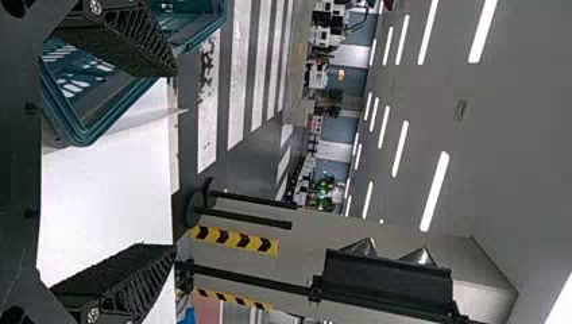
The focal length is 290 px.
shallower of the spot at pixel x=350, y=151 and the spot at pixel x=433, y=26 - The spot at pixel x=433, y=26
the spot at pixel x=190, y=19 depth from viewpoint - 0.38 meters
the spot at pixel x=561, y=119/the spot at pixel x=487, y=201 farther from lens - The spot at pixel x=487, y=201
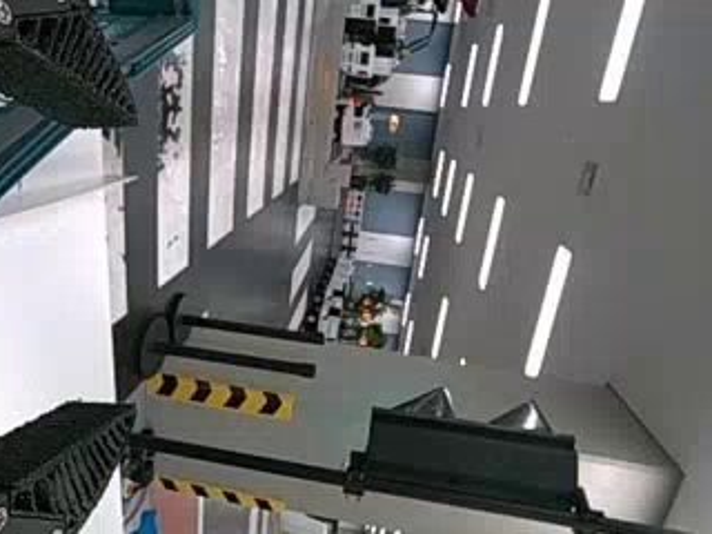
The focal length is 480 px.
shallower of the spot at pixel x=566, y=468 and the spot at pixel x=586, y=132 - The spot at pixel x=566, y=468
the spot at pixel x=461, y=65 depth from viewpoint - 11.35 meters
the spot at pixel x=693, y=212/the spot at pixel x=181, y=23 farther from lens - The spot at pixel x=693, y=212
